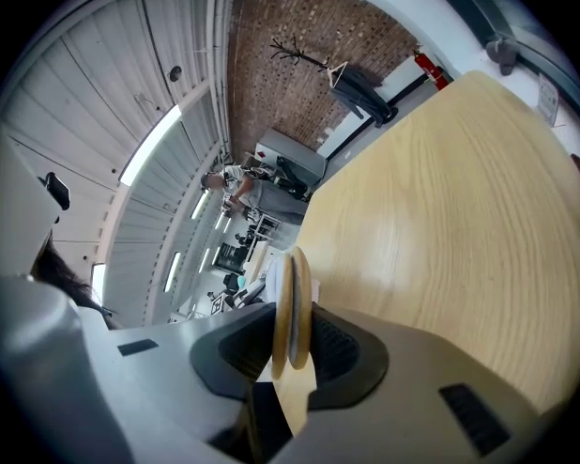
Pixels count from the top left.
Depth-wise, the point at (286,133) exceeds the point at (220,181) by 1.13 m.
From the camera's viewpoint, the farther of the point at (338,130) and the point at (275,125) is the point at (275,125).
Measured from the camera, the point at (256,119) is 2.55 m away.
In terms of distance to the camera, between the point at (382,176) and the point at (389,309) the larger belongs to the point at (382,176).
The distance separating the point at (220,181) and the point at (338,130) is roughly 2.20 m.
